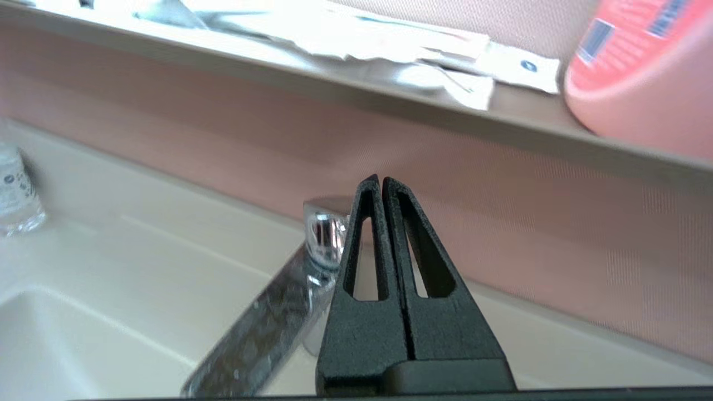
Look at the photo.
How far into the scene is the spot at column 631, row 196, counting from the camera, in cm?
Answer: 23 cm.
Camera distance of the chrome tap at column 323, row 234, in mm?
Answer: 247 mm.
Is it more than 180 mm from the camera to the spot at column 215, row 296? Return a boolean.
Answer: True
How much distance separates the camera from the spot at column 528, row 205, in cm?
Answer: 26 cm.
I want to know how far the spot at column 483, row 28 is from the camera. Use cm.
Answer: 23 cm.
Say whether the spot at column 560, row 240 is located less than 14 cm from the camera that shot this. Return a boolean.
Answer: False
